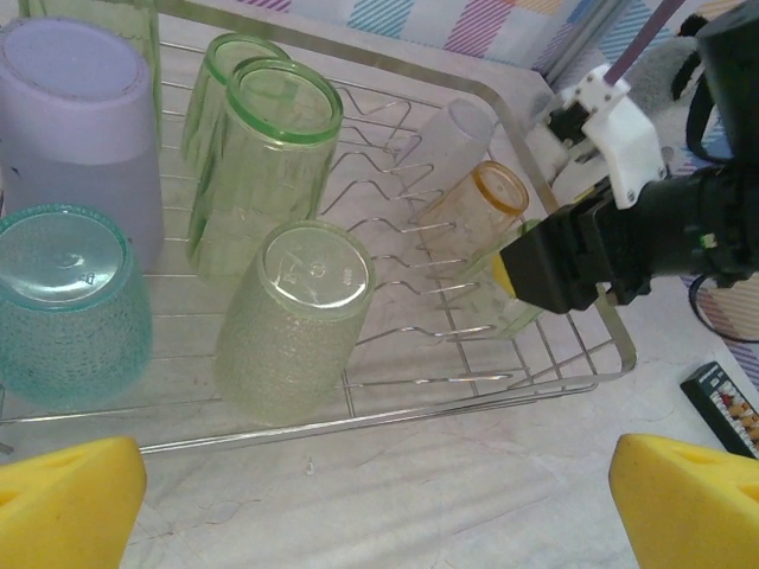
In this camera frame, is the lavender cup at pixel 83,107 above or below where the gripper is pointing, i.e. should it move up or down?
Up.
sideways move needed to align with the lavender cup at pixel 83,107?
121 mm left.
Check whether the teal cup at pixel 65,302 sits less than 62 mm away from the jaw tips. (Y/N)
N.
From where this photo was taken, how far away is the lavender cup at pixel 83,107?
Roughly 192 mm.
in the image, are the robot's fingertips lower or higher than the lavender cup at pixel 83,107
Lower.
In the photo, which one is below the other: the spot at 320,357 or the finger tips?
The finger tips.
